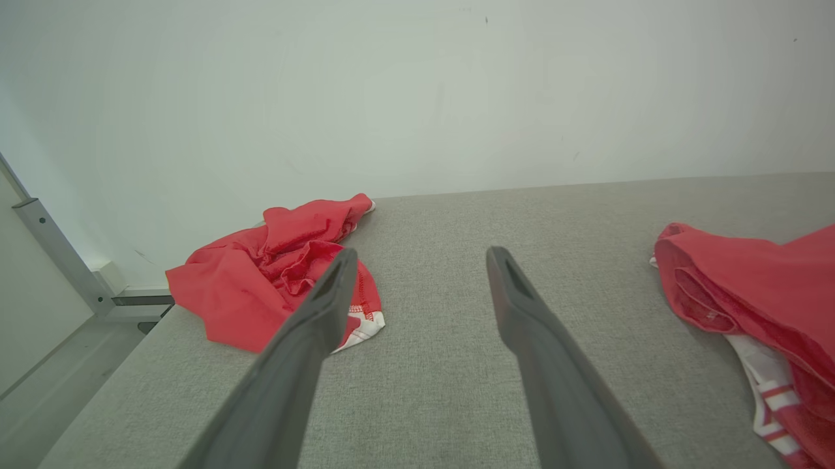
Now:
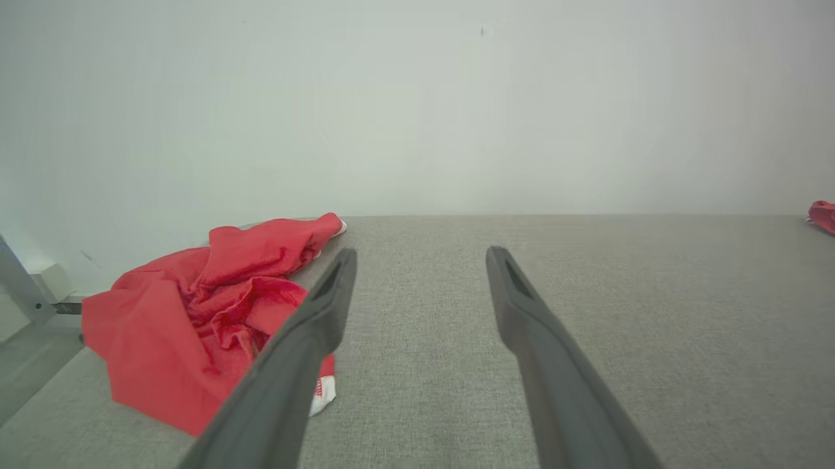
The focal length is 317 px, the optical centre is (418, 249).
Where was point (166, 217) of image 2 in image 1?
[208, 212]
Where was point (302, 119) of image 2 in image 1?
[327, 114]
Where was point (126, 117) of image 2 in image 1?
[170, 123]
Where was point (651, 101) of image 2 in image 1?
[652, 73]
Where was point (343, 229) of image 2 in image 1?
[373, 207]
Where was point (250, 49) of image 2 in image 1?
[278, 54]
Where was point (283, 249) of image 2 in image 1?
[328, 221]
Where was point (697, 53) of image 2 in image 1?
[693, 25]
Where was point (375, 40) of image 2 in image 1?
[389, 36]
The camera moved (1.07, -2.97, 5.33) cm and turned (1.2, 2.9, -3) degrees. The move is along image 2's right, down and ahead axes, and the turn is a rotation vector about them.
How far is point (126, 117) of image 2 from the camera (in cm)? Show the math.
Same point in image 1: (170, 123)
Lens distortion: too large to triangulate
Estimated depth ≈ 55.3 cm
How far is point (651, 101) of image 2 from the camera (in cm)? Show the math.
Same point in image 1: (652, 73)
Lens distortion: too large to triangulate
Estimated depth ≈ 53.1 cm
